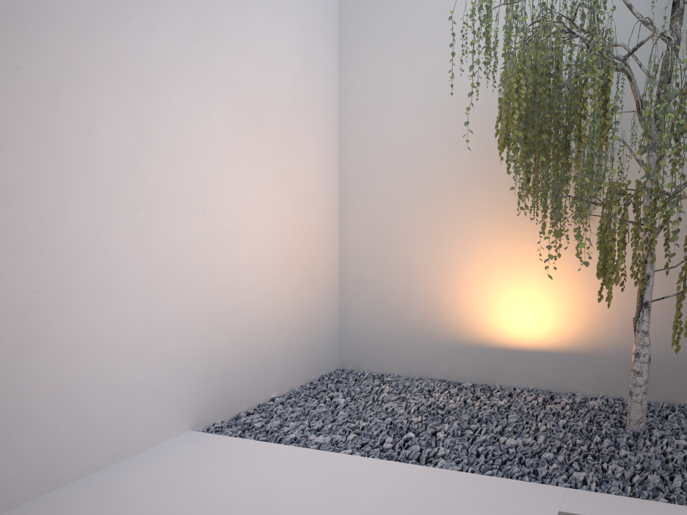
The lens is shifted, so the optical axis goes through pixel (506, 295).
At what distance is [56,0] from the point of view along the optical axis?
7.54ft

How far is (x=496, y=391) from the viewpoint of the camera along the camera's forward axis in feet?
13.2

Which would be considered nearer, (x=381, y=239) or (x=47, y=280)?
(x=47, y=280)

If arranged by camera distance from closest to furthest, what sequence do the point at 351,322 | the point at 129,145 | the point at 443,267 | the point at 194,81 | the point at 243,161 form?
the point at 129,145, the point at 194,81, the point at 243,161, the point at 443,267, the point at 351,322

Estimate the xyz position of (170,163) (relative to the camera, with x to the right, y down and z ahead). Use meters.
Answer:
(-1.71, -0.67, 2.87)

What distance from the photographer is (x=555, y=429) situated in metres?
3.32

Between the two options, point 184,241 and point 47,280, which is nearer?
point 47,280

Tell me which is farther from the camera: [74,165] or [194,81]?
[194,81]

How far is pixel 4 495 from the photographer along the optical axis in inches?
88.7

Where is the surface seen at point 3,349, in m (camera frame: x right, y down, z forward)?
(-1.95, 0.21, 2.21)

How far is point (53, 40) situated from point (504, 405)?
2947mm

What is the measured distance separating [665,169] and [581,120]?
134cm

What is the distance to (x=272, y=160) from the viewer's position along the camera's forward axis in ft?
11.8

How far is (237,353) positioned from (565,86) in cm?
245

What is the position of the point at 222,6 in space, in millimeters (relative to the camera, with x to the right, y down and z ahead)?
(-1580, -1602, 3122)

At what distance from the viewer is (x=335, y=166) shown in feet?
14.0

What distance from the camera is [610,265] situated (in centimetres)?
241

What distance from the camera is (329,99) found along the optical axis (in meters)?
4.13

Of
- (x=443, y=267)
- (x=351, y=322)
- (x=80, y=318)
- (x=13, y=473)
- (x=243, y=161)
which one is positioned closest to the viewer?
(x=13, y=473)

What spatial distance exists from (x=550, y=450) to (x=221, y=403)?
196 centimetres

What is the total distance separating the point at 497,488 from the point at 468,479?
16cm

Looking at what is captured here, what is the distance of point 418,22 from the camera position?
400 centimetres

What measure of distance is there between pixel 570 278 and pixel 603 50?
190 centimetres
